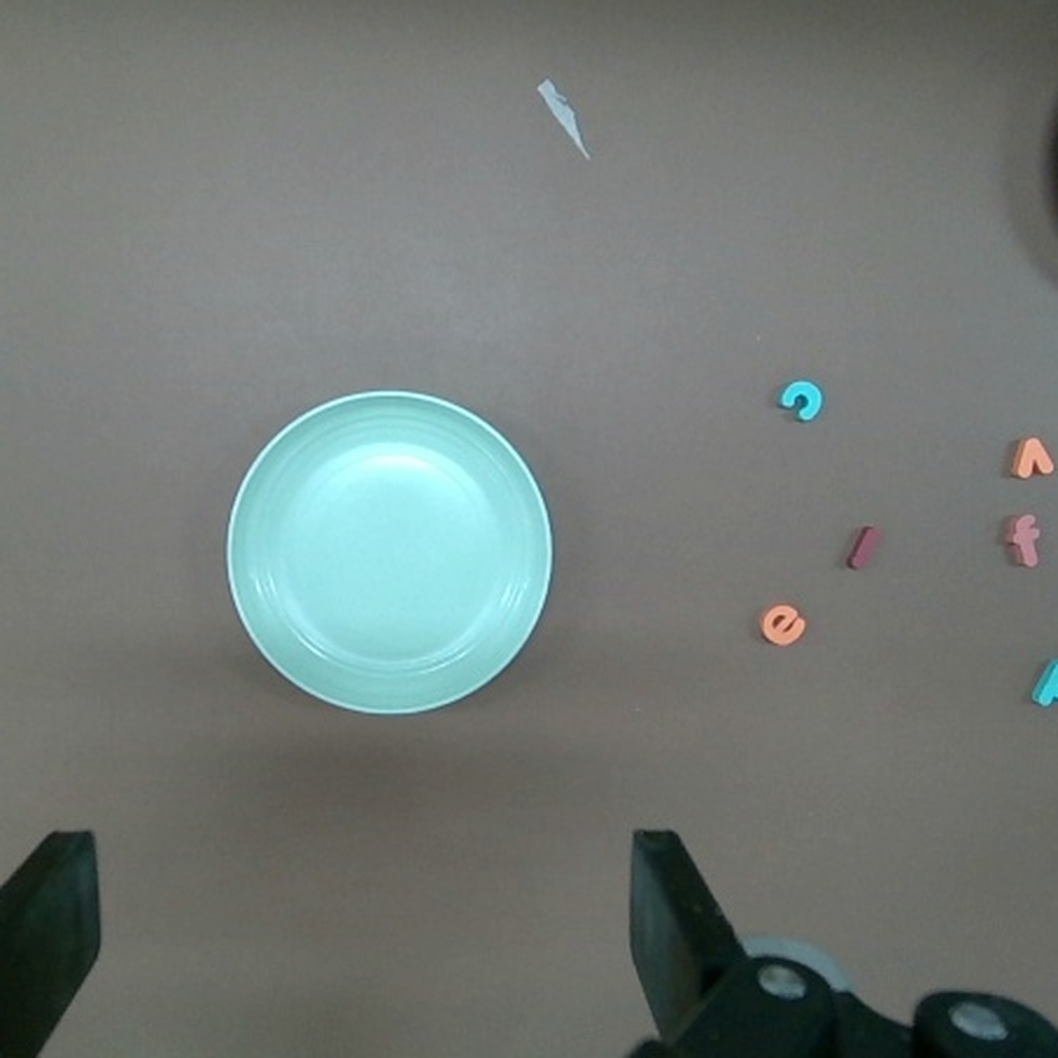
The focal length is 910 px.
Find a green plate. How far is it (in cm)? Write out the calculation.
Pixel: (388, 546)
Endpoints: (229, 552), (551, 552)
Size in the image = 551 − 229 = 322 px
Physical size ≈ 19.6 cm
Distance from the camera = focal length × physical size ÷ size in the image = 910 × 19.6 ÷ 322 = 55.4 cm
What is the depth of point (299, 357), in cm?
56.5
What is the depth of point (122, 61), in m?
0.55
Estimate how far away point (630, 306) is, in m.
0.56
